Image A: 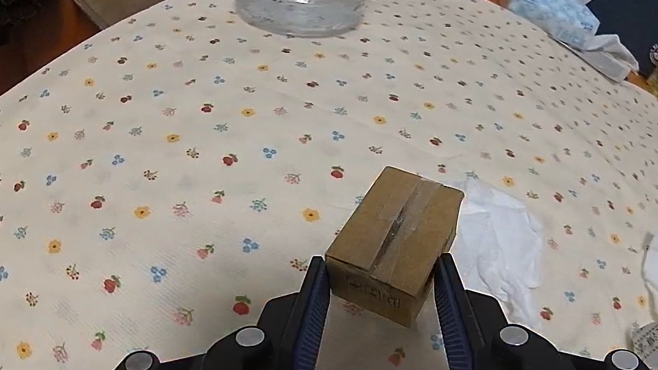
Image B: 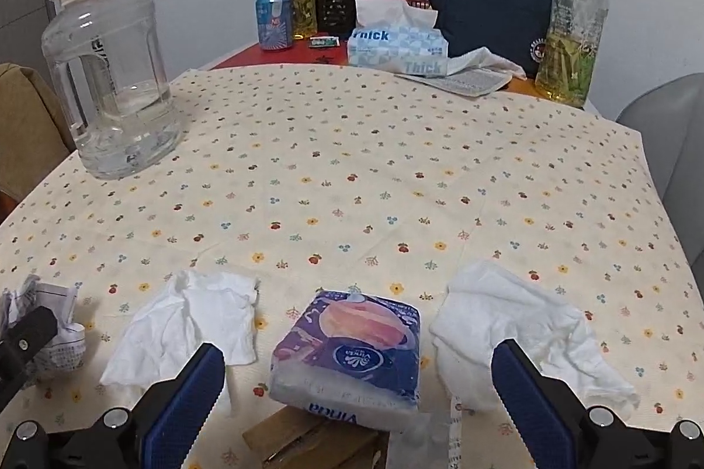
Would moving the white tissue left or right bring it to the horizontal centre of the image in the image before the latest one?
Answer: Left.
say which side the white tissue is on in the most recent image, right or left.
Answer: Left.
